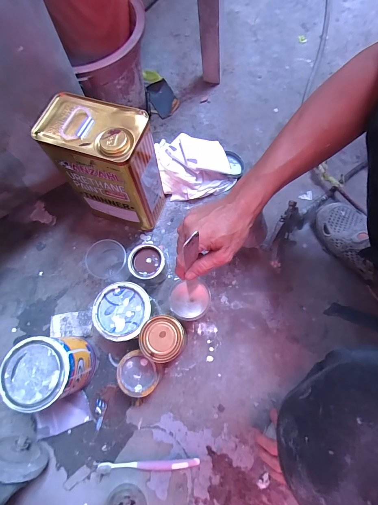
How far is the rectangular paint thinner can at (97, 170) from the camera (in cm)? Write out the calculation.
Opposite edges: (57, 94), (152, 229)
Actual size parallel to the image plane: about 33.2 cm
Size in the image = sqrt((152 - 57)^2 + (229 - 94)^2) = 165 px
Focal length: about 260 px
Distance from the camera = focal length * actual size / size in the image = 260 * 33.2 / 165 = 52.3 cm
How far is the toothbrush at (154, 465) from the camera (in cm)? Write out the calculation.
Opposite edges: (95, 469), (199, 464)
Actual size parallel to the image plane: about 18.6 cm
Size in the image = sqrt((199 - 95)^2 + (469 - 464)^2) = 104 px
Distance from the camera = focal length * actual size / size in the image = 260 * 18.6 / 104 = 46.5 cm
